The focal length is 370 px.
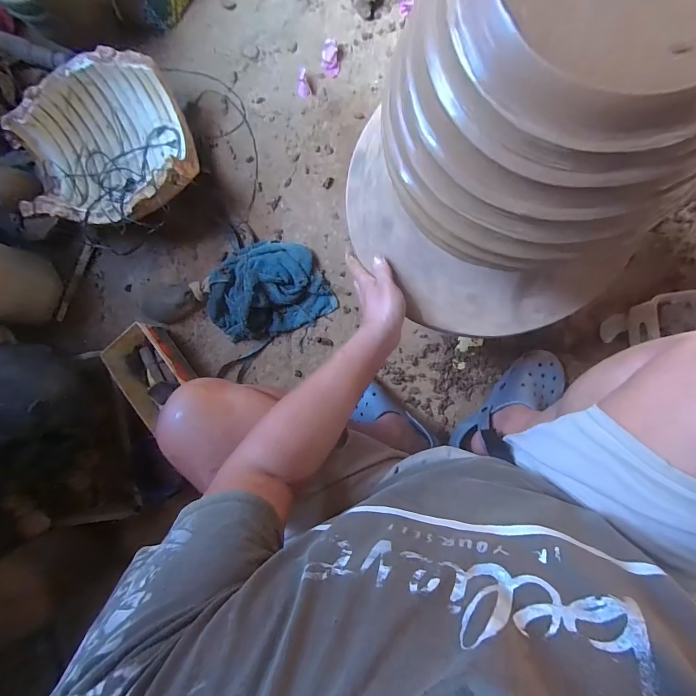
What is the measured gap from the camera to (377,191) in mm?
559

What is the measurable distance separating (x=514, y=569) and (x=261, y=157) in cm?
90.0

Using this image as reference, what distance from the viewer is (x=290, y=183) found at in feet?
2.818

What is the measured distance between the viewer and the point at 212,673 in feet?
0.569

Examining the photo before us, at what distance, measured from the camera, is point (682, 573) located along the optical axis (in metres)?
0.337

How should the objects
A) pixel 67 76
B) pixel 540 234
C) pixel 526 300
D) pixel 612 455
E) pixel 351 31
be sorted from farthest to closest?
pixel 351 31 → pixel 67 76 → pixel 526 300 → pixel 612 455 → pixel 540 234

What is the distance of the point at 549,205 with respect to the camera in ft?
0.986

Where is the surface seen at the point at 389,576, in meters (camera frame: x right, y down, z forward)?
(0.027, 0.150, 0.232)

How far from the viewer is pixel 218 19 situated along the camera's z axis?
2.905 ft

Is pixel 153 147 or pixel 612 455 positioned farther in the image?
pixel 153 147

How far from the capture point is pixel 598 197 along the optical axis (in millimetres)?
285

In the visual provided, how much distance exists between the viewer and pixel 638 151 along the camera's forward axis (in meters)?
0.254

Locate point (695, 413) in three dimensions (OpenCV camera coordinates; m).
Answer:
(0.290, 0.057, 0.322)

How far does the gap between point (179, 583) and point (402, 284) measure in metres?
0.457

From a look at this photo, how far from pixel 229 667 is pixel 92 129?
1037 mm

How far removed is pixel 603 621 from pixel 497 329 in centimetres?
38.0

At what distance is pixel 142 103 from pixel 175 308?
429mm

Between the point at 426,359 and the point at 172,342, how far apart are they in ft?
1.923

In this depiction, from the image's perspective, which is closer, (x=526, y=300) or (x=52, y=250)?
(x=526, y=300)

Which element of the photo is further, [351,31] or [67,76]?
[351,31]

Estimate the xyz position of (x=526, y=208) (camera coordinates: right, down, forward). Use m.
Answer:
(0.138, -0.106, 0.307)

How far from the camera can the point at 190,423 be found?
0.424 metres

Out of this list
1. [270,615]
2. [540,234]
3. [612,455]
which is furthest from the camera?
[612,455]
